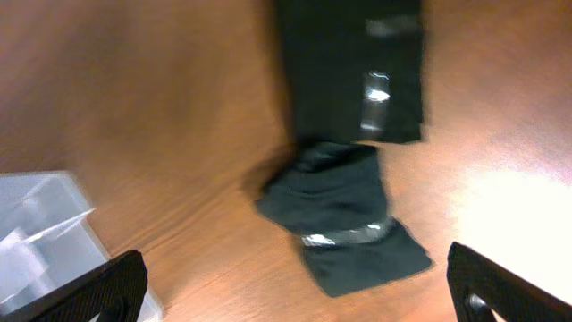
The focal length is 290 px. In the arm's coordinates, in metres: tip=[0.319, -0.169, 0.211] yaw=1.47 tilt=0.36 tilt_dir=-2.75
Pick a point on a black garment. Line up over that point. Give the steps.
Black garment: pixel (340, 43)
Spot straight below the gripper: (317, 178)
Gap right in the picture ≈ 0.017 m
Gap up in the picture ≈ 0.117 m
Picture right, in the arm's axes = (cos(yaw), sin(yaw)) = (cos(1.47), sin(1.47)) = (0.101, 0.995)
Picture up, in the arm's axes = (-sin(yaw), cos(yaw)) = (-0.995, 0.101)
Move = gap right × picture right + gap up × picture up = 0.017 × (0.101, 0.995) + 0.117 × (-0.995, 0.101) = (-0.115, 0.029) m
Target = tip + move = (0.319, -0.169) + (-0.115, 0.029) = (0.204, -0.140) m
Length of the move = √((-0.115)² + 0.029²) = 0.119 m
Lined up already (within 0.02 m)? 0.119 ≥ 0.02, so no
